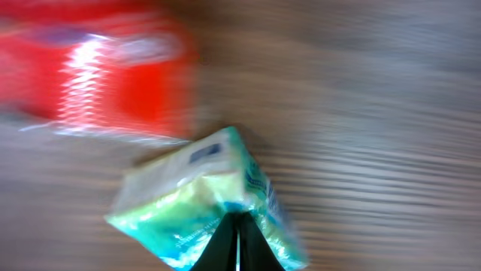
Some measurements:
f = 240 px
> If a horizontal line sweeps up the photo from its bottom edge, which would it touch first, the orange plastic-wrapped tissue pack at pixel column 98, row 56 or the small green packet at pixel column 206, row 181?
The small green packet
> Would light from a torch held at the orange plastic-wrapped tissue pack at pixel column 98, row 56 have to travel right or left across the picture to reach the small green packet at pixel column 206, row 181?
Right
> A hand sweeping in sideways from the left side of the frame would come level with which one first, the orange plastic-wrapped tissue pack at pixel column 98, row 56 or the small green packet at pixel column 206, row 181?
The orange plastic-wrapped tissue pack
> Scanning the photo bottom row first and moving up, which gets encountered earlier, the small green packet at pixel column 206, row 181 or the orange plastic-wrapped tissue pack at pixel column 98, row 56?
The small green packet
